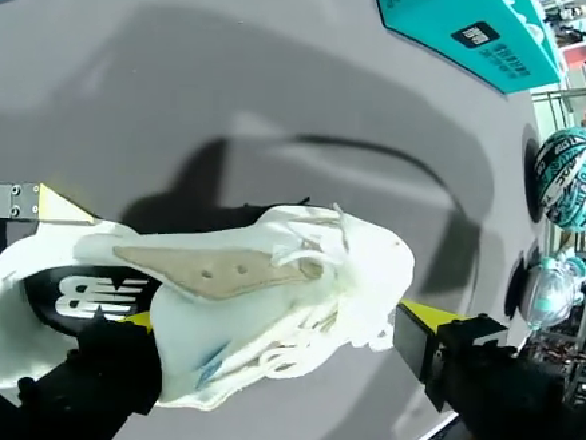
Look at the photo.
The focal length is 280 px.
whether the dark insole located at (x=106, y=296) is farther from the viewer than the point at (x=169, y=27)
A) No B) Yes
A)
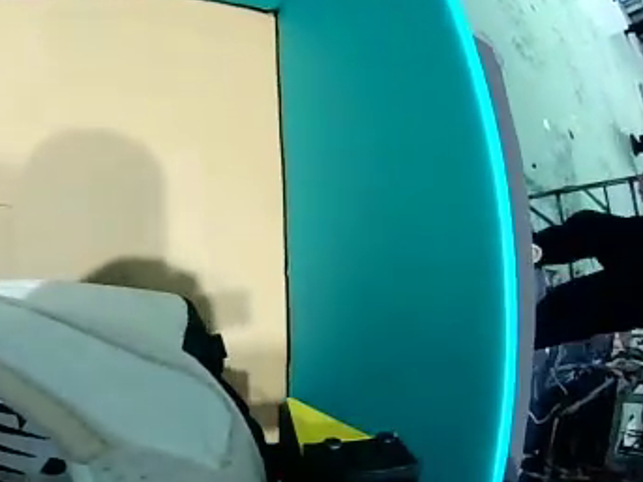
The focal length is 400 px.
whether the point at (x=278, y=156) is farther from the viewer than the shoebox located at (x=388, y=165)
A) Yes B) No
A)
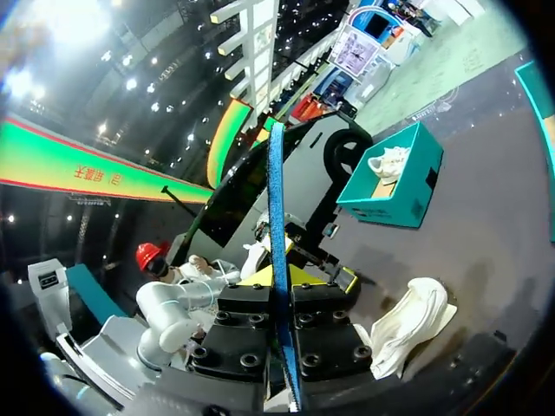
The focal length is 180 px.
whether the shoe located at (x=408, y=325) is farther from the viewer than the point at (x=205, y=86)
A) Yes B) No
B)
